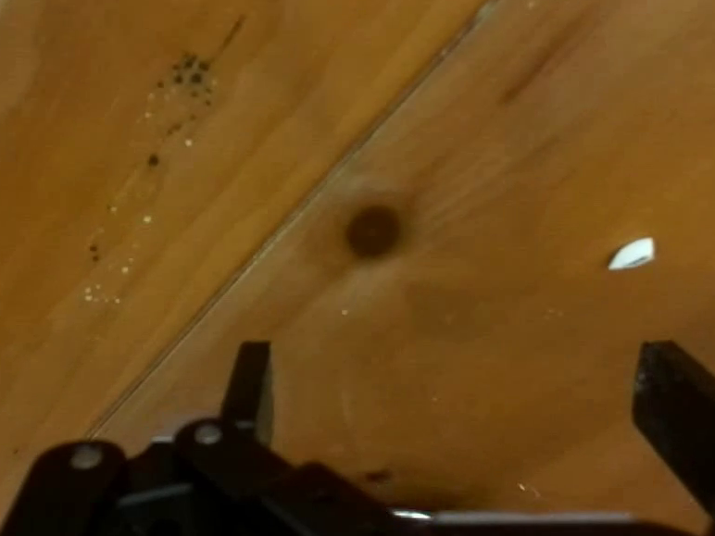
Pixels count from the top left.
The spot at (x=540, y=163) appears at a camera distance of 18 cm.
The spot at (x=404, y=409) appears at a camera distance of 24 cm.
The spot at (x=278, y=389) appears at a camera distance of 23 cm.
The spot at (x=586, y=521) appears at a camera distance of 10 cm.
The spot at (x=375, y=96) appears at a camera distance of 16 cm.
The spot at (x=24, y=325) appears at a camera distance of 20 cm.
